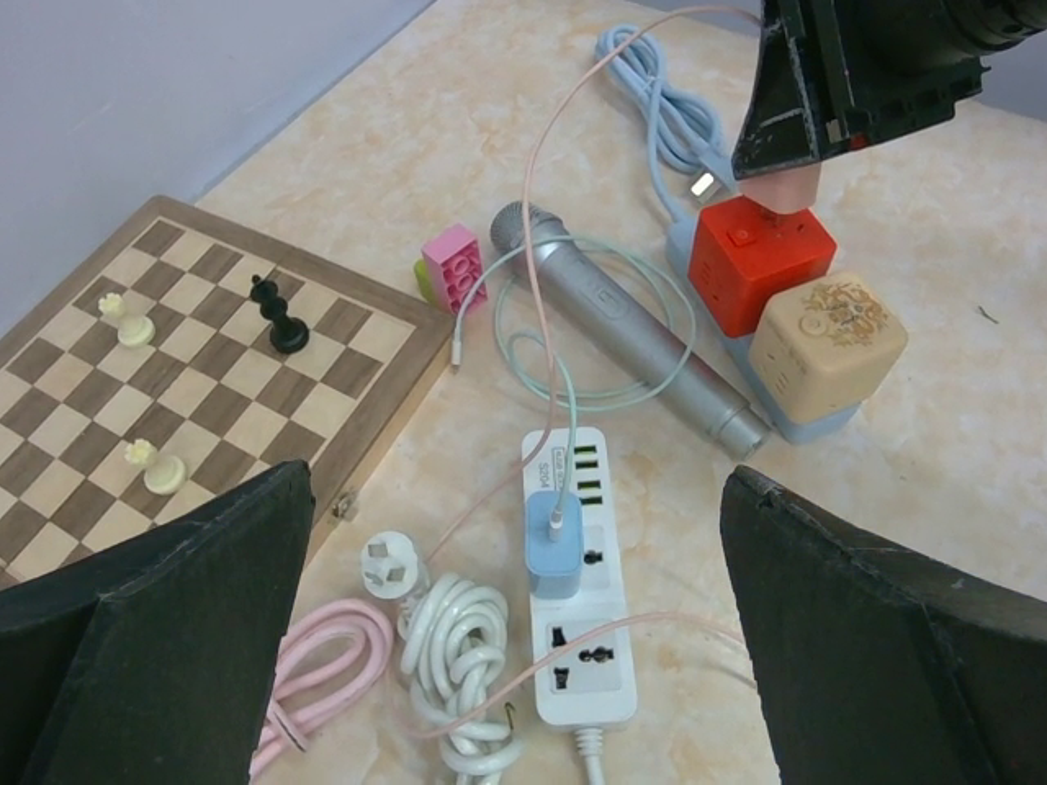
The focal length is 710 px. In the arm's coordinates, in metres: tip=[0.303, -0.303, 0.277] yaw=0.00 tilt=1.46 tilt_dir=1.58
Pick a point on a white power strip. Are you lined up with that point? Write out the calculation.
White power strip: pixel (586, 686)
Going straight down, the gripper lands at: (561, 698)
Error right in the image ≈ 0.012 m
Error up in the image ≈ 0.005 m
Image right, in the arm's axes = (cos(yaw), sin(yaw)) = (cos(0.00), sin(0.00)) = (1.000, 0.000)
Image up, in the arm's axes = (-sin(yaw), cos(yaw)) = (0.000, 1.000)
Move = error right · image right + error up · image up = 0.012 · (1.000, 0.000) + 0.005 · (0.000, 1.000) = (0.012, 0.005) m
Goal = tip + move = (0.303, -0.303) + (0.012, 0.005) = (0.315, -0.298) m
Length of the move = √(0.012² + 0.005²) = 0.013 m
Lined up (within 0.02 m)? 0.013 < 0.02, so yes
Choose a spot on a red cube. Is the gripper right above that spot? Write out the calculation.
Red cube: pixel (764, 252)
Going straight down, the gripper lands at: (561, 698)
Error right in the image ≈ 0.128 m
Error up in the image ≈ 0.224 m
Image right, in the arm's axes = (cos(yaw), sin(yaw)) = (cos(0.00), sin(0.00)) = (1.000, 0.000)
Image up, in the arm's axes = (-sin(yaw), cos(yaw)) = (0.000, 1.000)
Move = error right · image right + error up · image up = 0.128 · (1.000, 0.000) + 0.224 · (0.000, 1.000) = (0.128, 0.224) m
Goal = tip + move = (0.303, -0.303) + (0.128, 0.224) = (0.431, -0.079) m
Length of the move = √(0.128² + 0.224²) = 0.258 m
Lined up (within 0.02 m)? 0.258 ≥ 0.02, so no
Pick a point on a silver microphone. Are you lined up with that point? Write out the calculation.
Silver microphone: pixel (643, 347)
Going straight down, the gripper lands at: (561, 698)
Error right in the image ≈ 0.060 m
Error up in the image ≈ 0.200 m
Image right, in the arm's axes = (cos(yaw), sin(yaw)) = (cos(0.00), sin(0.00)) = (1.000, 0.000)
Image up, in the arm's axes = (-sin(yaw), cos(yaw)) = (0.000, 1.000)
Move = error right · image right + error up · image up = 0.060 · (1.000, 0.000) + 0.200 · (0.000, 1.000) = (0.060, 0.200) m
Goal = tip + move = (0.303, -0.303) + (0.060, 0.200) = (0.363, -0.103) m
Length of the move = √(0.060² + 0.200²) = 0.209 m
Lined up (within 0.02 m)? 0.209 ≥ 0.02, so no
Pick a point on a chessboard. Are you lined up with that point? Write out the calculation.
Chessboard: pixel (4, 483)
Going straight down, the gripper lands at: (561, 698)
Error right in the image ≈ -0.338 m
Error up in the image ≈ 0.127 m
Image right, in the arm's axes = (cos(yaw), sin(yaw)) = (cos(0.00), sin(0.00)) = (1.000, 0.000)
Image up, in the arm's axes = (-sin(yaw), cos(yaw)) = (0.000, 1.000)
Move = error right · image right + error up · image up = -0.338 · (1.000, 0.000) + 0.127 · (0.000, 1.000) = (-0.338, 0.127) m
Goal = tip + move = (0.303, -0.303) + (-0.338, 0.127) = (-0.035, -0.176) m
Length of the move = √((-0.338)² + 0.127²) = 0.361 m
Lined up (within 0.02 m)? 0.361 ≥ 0.02, so no
